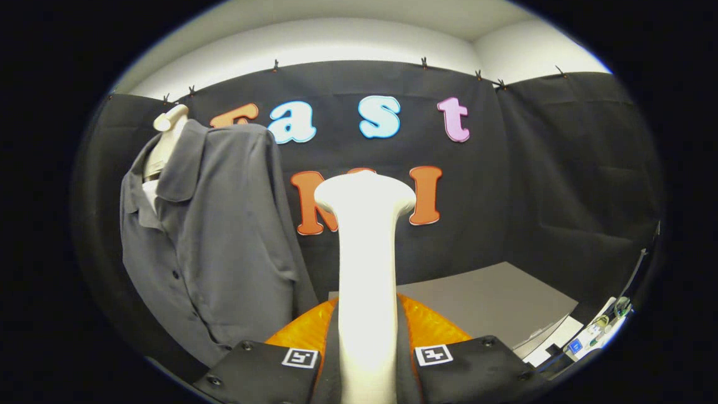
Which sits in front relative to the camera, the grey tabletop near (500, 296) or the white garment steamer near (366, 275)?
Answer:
The white garment steamer.
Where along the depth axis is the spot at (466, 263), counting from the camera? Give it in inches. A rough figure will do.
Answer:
39 inches.
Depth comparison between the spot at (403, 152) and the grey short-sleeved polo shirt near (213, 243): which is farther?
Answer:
The spot at (403, 152).
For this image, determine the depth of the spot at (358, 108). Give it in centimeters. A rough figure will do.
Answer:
87 centimeters.
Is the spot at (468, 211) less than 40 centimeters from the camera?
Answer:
No.
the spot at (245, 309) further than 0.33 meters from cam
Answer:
No.
